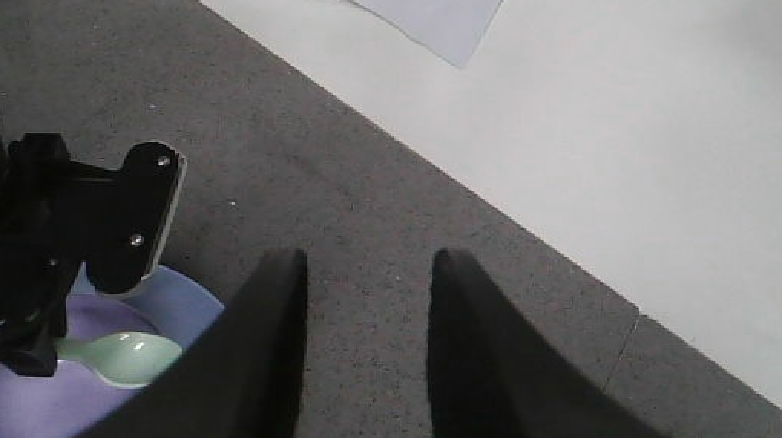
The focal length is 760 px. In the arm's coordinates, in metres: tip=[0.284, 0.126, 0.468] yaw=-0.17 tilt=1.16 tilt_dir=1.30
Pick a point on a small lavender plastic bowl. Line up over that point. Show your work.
Small lavender plastic bowl: at (11, 418)
Spot straight below the gripper: below the picture
Error right in the picture ~ -0.117 m
Error up in the picture ~ 0.129 m
Picture right, in the arm's axes = (cos(yaw), sin(yaw)) = (cos(-0.17), sin(-0.17)) = (0.986, -0.169)
Picture up, in the arm's axes = (-sin(yaw), cos(yaw)) = (0.169, 0.986)
Move = error right * picture right + error up * picture up = -0.117 * (0.986, -0.169) + 0.129 * (0.169, 0.986) = (-0.094, 0.147) m
New position = tip + move = (0.284, 0.126) + (-0.094, 0.147) = (0.190, 0.273) m
Length of the move = sqrt((-0.094)**2 + 0.147**2) = 0.174 m
Lined up before the move (within 0.02 m)? 0.174 >= 0.02, so no
